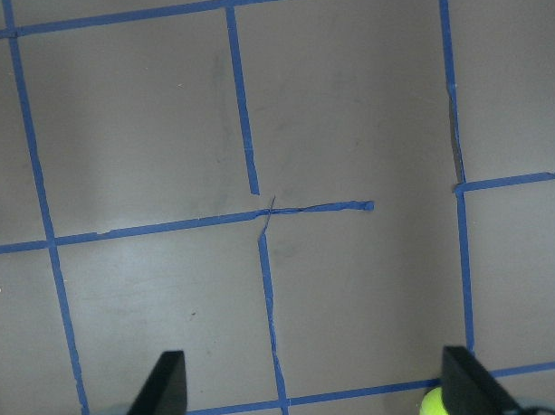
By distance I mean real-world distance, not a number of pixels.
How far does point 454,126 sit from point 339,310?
25.5 cm

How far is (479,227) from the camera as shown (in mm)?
497

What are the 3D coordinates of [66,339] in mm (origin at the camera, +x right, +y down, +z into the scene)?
(-253, 158, 504)

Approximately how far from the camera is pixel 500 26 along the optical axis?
472 millimetres

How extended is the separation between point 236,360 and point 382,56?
1.298 feet

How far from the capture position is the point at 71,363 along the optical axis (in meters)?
0.51

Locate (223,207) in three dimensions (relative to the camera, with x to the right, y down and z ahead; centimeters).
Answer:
(-6.3, 0.0, 48.9)

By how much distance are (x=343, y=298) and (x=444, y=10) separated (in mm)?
350

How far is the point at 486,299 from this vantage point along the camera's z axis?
1.662ft

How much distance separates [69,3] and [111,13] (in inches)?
1.89

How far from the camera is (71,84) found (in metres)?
0.47

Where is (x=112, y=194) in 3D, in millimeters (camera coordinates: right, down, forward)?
(-190, -15, 486)

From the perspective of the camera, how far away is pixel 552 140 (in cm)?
48.7

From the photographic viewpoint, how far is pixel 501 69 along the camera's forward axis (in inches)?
18.80

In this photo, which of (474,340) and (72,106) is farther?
(474,340)

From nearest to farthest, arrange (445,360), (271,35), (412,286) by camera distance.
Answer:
1. (445,360)
2. (271,35)
3. (412,286)

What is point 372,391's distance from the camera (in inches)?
20.34

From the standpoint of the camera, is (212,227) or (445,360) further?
(212,227)

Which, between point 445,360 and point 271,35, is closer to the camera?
point 445,360

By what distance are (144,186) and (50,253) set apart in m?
0.14

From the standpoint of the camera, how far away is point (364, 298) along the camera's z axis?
504 millimetres

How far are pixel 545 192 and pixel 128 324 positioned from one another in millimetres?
519

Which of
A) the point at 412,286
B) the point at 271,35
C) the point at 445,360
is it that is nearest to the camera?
the point at 445,360
